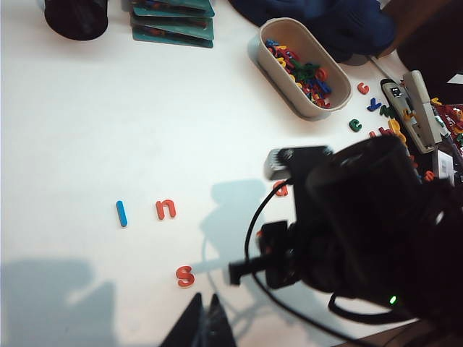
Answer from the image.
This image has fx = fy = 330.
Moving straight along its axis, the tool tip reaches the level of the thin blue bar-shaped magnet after 0.26 m.
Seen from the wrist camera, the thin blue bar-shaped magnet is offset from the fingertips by 0.14 m left.
